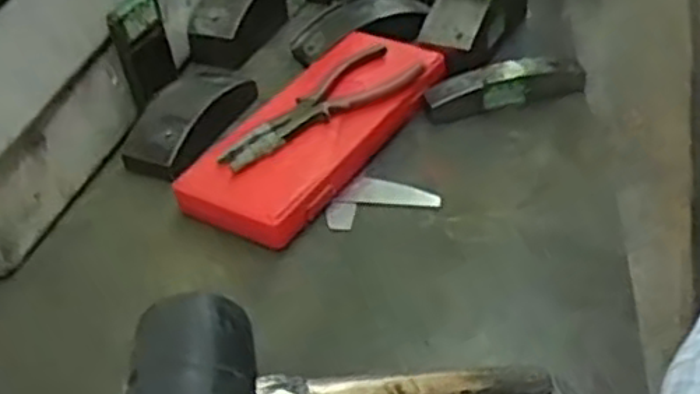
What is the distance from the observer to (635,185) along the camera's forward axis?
0.654 metres

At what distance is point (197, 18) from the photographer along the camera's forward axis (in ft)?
2.642

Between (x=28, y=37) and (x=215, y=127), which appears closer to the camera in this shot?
(x=28, y=37)

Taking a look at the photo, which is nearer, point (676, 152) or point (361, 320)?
point (361, 320)

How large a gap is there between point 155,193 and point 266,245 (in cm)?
12.1

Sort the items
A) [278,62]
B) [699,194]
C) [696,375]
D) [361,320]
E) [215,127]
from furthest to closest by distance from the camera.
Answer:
[278,62] → [215,127] → [699,194] → [361,320] → [696,375]

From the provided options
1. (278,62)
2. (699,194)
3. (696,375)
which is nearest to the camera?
(696,375)

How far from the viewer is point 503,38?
2.694 feet

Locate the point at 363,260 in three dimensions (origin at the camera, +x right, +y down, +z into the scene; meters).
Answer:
(0.010, 0.044, 0.598)

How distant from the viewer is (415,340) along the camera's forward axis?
1.775 ft

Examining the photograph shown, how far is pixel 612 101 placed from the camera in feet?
2.424

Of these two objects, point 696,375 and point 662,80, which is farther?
point 662,80

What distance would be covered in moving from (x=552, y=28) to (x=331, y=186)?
327 millimetres

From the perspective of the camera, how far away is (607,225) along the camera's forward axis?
61.5cm

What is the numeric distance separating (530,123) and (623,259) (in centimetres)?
16.9

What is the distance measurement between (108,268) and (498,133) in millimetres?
325

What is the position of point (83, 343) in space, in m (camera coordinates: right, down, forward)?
(-0.170, 0.093, 0.554)

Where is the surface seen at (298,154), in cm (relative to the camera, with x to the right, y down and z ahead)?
(-3.9, -3.2, 65.5)

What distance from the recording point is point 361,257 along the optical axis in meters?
0.601

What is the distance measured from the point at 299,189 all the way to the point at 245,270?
74mm

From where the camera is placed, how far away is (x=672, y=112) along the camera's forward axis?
0.729 m

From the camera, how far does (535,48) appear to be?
824 mm

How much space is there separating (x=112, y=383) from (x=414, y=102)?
33.4 centimetres
